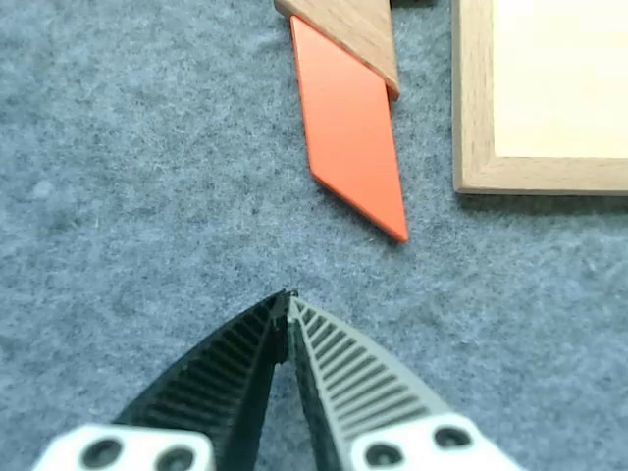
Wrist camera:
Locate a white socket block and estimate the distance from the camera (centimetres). Not in this picture.
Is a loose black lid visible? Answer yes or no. No.
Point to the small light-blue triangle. Not found.
Which is closer to the camera if you compare point [622, 452] and point [352, 449]? Point [352, 449].
i need the depth for the orange parallelogram 12.8 cm.
What distance is point [490, 366] from the camera at? 13.2 cm.
